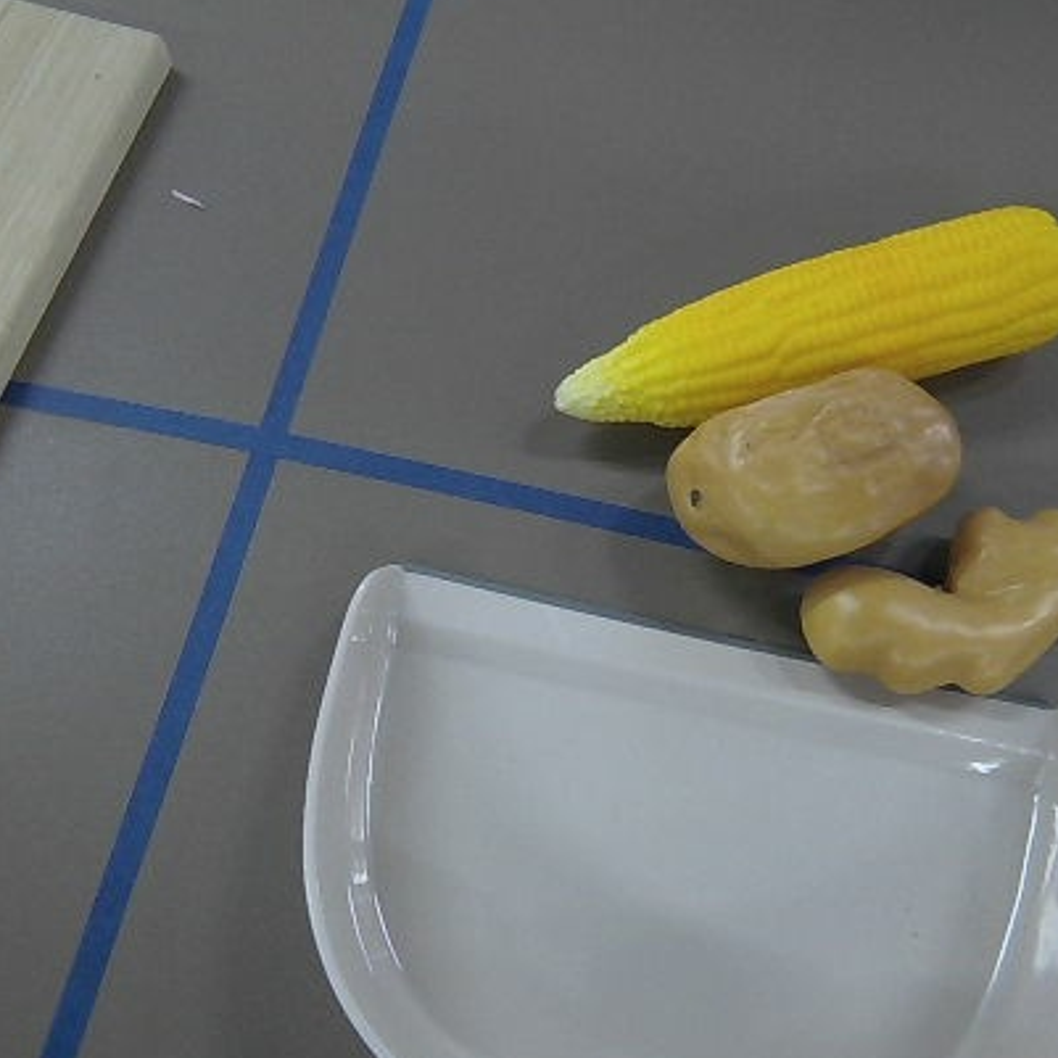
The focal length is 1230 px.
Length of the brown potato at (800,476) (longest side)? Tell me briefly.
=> 3.5 inches or so.
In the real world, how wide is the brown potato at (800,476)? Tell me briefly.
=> Around 2.0 inches across.
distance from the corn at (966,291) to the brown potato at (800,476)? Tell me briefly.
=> I'd say 3.8 inches.
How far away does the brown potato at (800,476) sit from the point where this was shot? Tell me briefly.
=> Estimated at 14.4 inches.
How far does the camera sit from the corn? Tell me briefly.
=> 15.8 inches, roughly.
